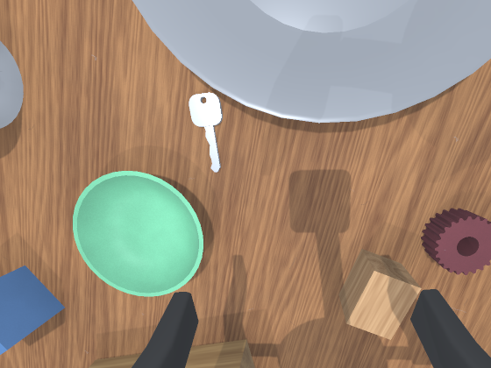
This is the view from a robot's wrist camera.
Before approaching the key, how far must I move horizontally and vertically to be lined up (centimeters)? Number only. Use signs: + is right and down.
(-6, -5)
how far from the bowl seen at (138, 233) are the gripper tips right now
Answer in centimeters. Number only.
14
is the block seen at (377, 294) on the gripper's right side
Yes.
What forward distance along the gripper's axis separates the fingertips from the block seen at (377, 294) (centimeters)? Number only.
4
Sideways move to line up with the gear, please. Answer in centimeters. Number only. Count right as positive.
+11
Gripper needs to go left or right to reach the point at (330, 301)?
right
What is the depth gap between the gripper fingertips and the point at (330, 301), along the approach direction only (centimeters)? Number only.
6
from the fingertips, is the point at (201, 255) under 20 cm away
Yes.
